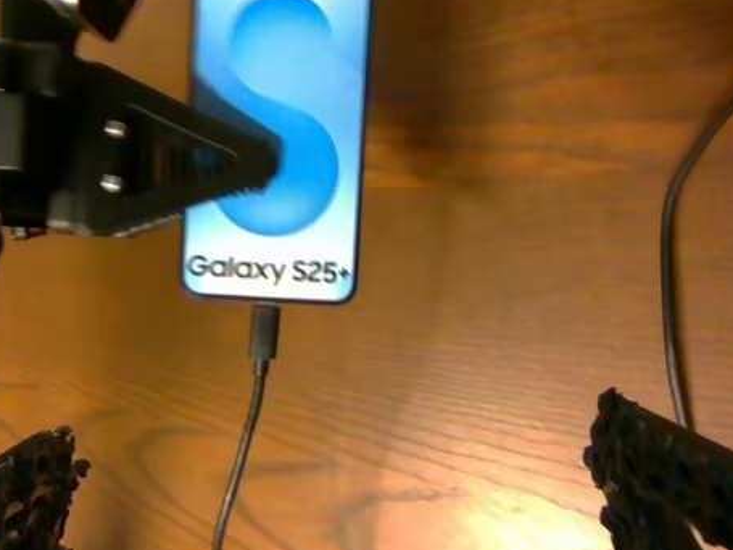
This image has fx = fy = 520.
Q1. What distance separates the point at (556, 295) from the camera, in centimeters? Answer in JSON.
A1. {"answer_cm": 28.5}

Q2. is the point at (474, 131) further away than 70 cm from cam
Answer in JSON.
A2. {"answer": false}

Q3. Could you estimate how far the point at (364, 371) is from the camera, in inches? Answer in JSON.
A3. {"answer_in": 13.3}

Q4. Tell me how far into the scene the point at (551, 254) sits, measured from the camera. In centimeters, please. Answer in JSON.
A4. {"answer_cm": 28.6}

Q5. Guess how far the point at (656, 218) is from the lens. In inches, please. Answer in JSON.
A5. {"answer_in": 10.4}

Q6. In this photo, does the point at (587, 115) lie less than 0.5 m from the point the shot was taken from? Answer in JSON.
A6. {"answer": true}

